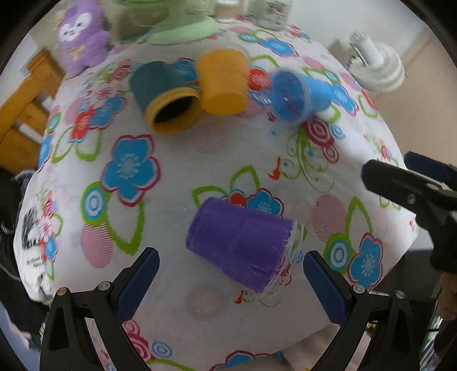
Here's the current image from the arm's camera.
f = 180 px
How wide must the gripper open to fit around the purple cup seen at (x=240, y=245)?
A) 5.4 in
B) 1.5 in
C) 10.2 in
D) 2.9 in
D
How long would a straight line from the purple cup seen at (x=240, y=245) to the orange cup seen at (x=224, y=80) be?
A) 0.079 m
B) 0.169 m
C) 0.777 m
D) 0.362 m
B
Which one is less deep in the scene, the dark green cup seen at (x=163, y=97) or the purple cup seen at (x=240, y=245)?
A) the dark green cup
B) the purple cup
B
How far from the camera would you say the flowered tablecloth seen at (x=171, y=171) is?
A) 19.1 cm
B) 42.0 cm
A
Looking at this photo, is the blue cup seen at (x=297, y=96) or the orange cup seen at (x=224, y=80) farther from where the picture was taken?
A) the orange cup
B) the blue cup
B
